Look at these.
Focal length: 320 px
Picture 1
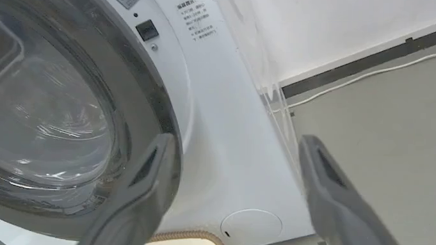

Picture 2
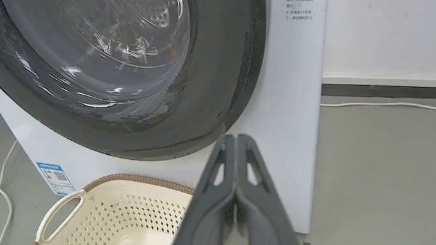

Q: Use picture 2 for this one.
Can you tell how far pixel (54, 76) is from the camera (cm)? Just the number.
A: 52.2
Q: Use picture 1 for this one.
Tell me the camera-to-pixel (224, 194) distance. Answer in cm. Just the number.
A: 53.3
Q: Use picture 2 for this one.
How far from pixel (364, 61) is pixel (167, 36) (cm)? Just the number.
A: 69.8
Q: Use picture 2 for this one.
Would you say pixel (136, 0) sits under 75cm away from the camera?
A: Yep
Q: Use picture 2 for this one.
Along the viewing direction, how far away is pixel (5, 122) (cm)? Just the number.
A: 117.8
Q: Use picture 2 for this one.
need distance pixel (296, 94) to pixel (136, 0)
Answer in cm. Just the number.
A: 25.4
